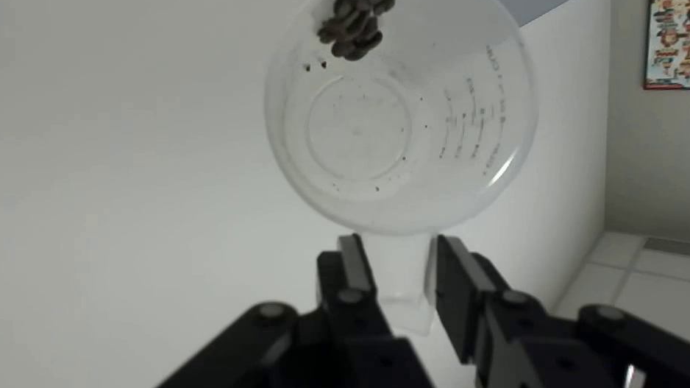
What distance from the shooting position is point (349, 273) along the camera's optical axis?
5.70 inches

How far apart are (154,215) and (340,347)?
40.3 centimetres

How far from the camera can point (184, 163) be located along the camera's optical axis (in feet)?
1.62

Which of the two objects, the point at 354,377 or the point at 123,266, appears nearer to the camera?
the point at 354,377

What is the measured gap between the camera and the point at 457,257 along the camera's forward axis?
153 mm

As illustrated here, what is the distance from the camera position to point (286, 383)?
0.12m

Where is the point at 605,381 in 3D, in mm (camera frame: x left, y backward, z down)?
(-45, -97, 33)

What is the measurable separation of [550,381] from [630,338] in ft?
0.11

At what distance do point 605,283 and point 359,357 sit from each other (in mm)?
2153

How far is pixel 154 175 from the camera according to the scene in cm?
47.0

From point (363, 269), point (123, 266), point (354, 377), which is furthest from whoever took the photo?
point (123, 266)

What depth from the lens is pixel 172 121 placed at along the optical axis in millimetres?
481

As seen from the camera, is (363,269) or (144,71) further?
(144,71)

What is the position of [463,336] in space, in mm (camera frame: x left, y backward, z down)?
(-30, -140, 37)

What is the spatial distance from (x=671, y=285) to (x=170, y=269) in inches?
80.07

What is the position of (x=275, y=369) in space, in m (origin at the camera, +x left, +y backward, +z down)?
(0.014, -0.108, 0.036)

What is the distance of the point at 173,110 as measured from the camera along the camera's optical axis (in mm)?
482

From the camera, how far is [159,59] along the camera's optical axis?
1.535 feet

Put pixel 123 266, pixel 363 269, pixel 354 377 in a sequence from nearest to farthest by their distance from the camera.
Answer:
1. pixel 354 377
2. pixel 363 269
3. pixel 123 266

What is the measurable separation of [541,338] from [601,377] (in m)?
0.01

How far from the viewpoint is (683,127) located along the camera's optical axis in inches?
95.54
